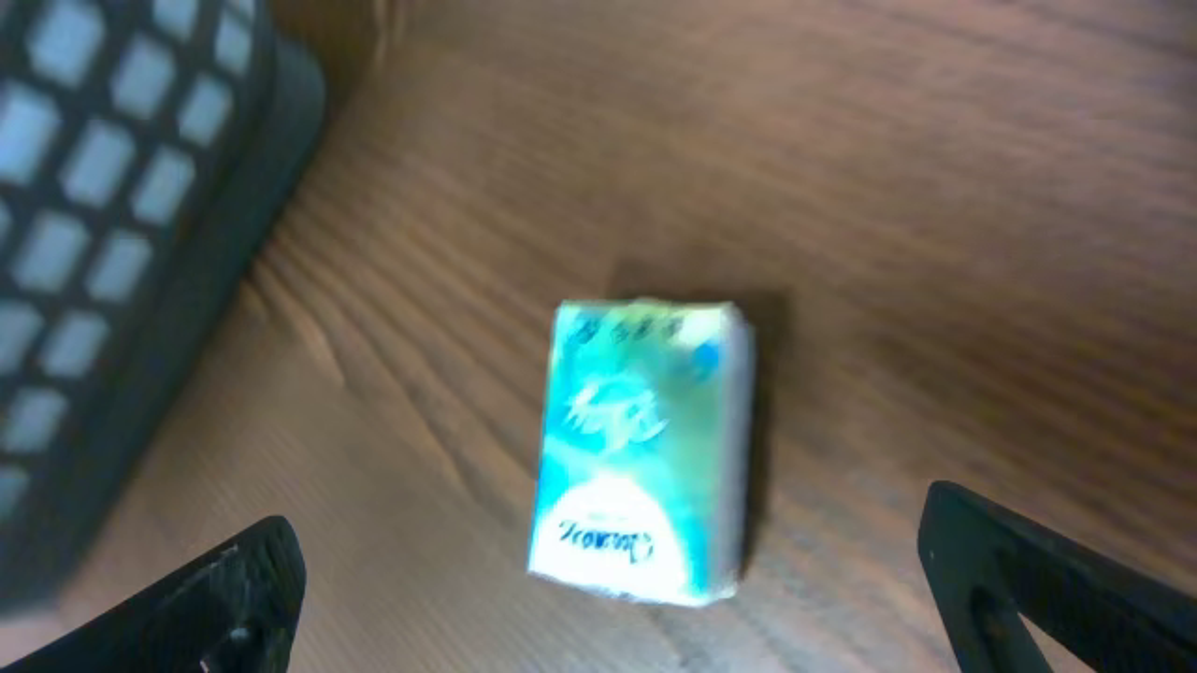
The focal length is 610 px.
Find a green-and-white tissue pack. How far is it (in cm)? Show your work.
Pixel: (638, 516)
Opposite edges: (630, 598), (658, 302)
Size in the image = √((658 - 630)² + (598 - 302)²) = 297 px
Real size ≈ 7.5 cm
Distance from the camera = focal length × real size / size in the image = 610 × 7.5 / 297 = 15.4 cm
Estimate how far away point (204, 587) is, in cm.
7.3
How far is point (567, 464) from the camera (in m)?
0.16
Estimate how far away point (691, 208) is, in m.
0.19
